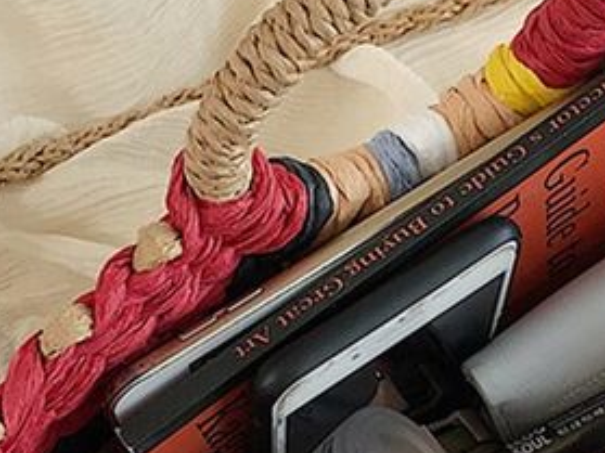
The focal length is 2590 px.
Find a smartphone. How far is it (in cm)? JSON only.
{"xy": [389, 345], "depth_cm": 63.1}
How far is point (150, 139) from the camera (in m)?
0.735
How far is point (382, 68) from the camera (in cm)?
74.4
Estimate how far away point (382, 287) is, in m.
0.621
